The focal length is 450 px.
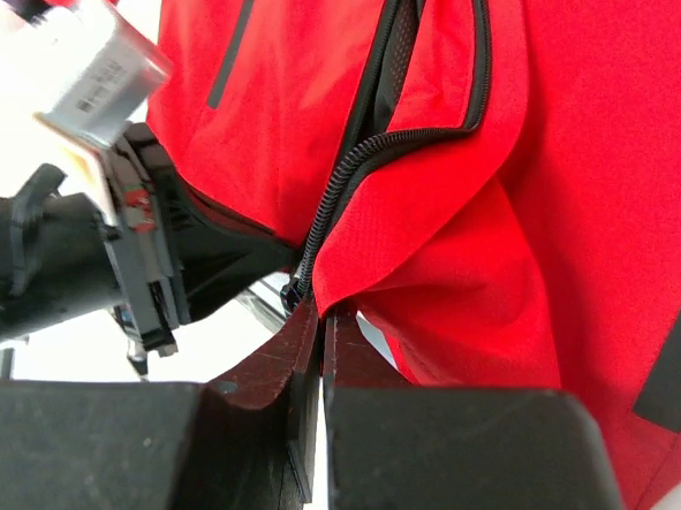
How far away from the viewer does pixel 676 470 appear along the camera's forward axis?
0.526 ft

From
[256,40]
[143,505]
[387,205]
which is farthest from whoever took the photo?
[256,40]

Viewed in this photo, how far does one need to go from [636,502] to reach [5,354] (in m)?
0.923

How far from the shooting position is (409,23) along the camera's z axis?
22.0 centimetres

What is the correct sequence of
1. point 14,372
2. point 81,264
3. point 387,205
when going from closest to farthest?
1. point 387,205
2. point 81,264
3. point 14,372

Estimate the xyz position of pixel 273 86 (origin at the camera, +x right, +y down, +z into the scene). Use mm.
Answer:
(-44, -110, 293)

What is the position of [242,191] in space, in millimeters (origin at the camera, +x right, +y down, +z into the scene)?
(-68, -44, 314)

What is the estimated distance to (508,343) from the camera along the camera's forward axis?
160 mm

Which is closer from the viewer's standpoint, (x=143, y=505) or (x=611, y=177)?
(x=143, y=505)

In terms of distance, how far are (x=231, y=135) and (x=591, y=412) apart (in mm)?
274

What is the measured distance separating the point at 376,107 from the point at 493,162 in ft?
0.264

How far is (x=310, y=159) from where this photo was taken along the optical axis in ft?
0.869

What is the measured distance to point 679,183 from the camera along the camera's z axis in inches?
6.15

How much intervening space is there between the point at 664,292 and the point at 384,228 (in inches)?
4.17

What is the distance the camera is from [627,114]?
0.165 m

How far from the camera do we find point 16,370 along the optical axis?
73.4 cm

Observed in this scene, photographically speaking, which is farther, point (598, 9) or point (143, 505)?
point (598, 9)

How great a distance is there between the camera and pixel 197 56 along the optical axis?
0.361 m

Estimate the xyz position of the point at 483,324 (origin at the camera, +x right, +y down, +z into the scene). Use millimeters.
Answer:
(51, 24, 160)

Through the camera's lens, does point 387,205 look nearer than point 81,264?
Yes

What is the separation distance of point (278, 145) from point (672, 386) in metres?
0.234

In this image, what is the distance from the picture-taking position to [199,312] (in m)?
0.251

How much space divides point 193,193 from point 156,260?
4.5 cm
